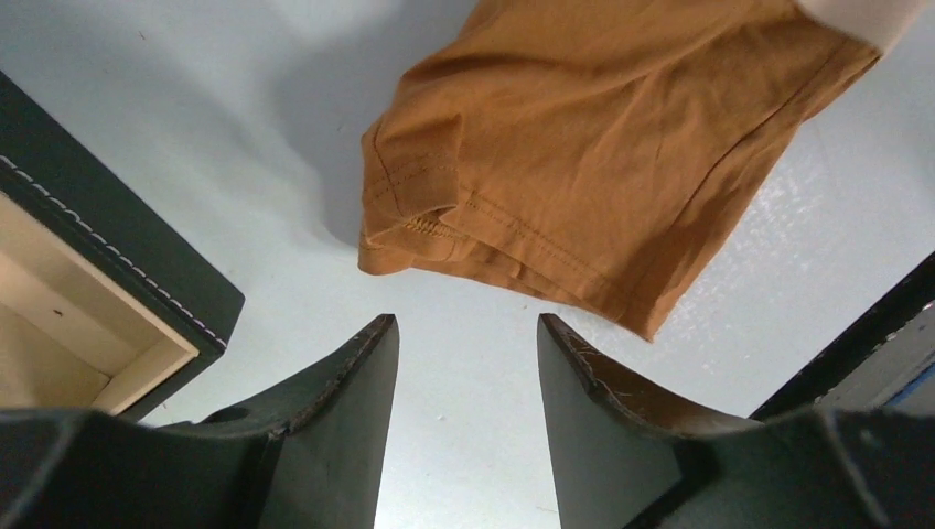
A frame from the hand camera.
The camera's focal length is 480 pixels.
- tcp to the garment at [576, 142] along the approach axis, how far
(Unit: inches) Round it. Tell me briefly.
- Still 4 in.
- Does reaching the garment mean moving the hand left or right? Tell me briefly.
- Right!
